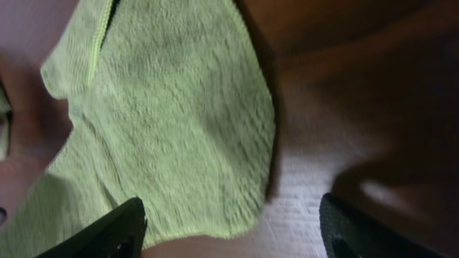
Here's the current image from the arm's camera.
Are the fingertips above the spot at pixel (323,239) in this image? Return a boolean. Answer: True.
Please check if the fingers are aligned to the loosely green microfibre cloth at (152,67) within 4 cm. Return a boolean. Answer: False
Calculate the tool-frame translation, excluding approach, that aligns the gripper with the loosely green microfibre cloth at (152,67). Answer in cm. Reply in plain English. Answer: The gripper should go 4.1 cm left and 4.8 cm up.
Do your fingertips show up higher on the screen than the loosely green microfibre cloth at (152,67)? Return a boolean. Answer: False.
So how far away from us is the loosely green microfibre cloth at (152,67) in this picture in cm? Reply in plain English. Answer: Approximately 12.8 cm.
